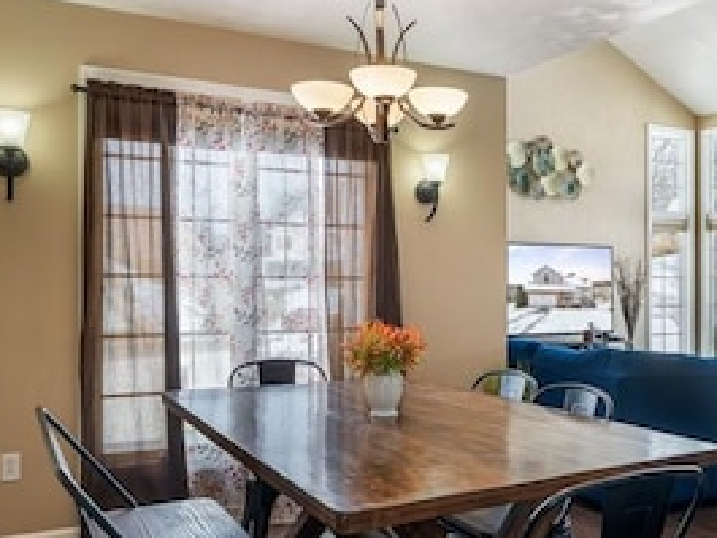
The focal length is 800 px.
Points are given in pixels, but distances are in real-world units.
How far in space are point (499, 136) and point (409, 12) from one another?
1.28 metres

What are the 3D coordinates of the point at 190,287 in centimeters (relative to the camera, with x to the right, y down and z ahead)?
(-81, 10, 417)

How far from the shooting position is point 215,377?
4.22 metres

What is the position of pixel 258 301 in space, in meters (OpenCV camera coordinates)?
(-0.49, 0.17, 4.29)

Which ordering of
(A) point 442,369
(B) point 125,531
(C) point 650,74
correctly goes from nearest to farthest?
(B) point 125,531, (A) point 442,369, (C) point 650,74

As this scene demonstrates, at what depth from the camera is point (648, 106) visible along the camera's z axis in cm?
795

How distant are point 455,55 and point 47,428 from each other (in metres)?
3.21

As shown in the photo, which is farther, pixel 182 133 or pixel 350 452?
pixel 182 133

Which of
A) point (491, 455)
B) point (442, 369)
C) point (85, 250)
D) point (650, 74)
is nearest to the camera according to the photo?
point (491, 455)

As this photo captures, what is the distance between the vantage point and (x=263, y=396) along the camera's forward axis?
319 cm

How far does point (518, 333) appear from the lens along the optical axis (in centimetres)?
720

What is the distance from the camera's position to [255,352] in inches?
169

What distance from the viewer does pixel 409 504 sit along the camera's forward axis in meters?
1.61

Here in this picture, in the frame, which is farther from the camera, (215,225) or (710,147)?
(710,147)

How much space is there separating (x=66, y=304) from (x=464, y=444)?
8.11 ft

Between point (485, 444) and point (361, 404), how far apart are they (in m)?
0.84

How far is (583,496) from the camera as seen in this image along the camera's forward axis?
1619 mm

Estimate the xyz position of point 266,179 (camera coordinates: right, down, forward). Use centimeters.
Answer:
(-45, -46, 434)

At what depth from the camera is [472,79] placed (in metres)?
4.97

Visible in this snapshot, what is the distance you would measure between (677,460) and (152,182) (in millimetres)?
2978

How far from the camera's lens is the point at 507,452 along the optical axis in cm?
203

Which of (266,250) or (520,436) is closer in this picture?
(520,436)

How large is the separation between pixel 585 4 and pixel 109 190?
2.43 m
